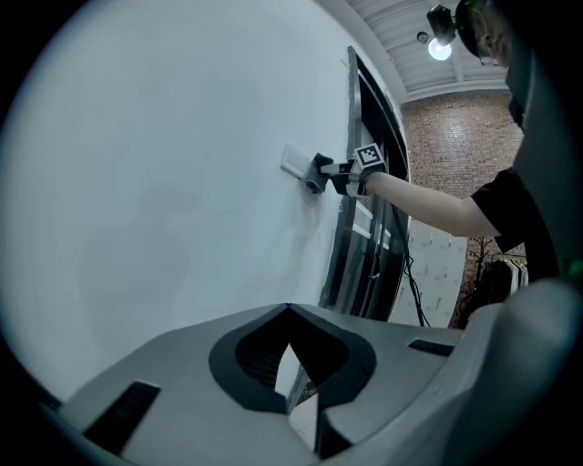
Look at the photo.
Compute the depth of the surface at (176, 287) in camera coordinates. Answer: 21.6 cm
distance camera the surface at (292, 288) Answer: 40.2 cm
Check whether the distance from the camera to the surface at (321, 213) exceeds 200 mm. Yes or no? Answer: yes
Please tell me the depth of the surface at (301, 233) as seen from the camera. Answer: 41.2 cm
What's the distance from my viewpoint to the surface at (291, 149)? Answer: 37.5 cm
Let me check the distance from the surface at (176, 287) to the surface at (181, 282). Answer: 1.5 cm
